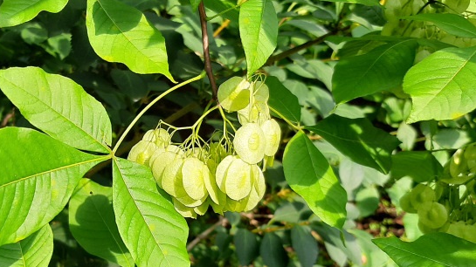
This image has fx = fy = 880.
Please report the distance between the lens and the shaded leaf at (149, 226). (Unit: centimeters)
About 41.7 cm.
Is the point at (23, 188) nearer the camera than the drooping fruit bunch at (217, 159), or is it the reverse?
The point at (23, 188).
Find the distance between the point at (447, 103) and the camera. (Unit: centimeters)
About 41.3 cm.
Camera distance of the point at (158, 253) in centimeters?
About 41.4 cm.
Find the distance between the point at (108, 8) and the camera. (Unit: centimeters)
About 47.5 cm.
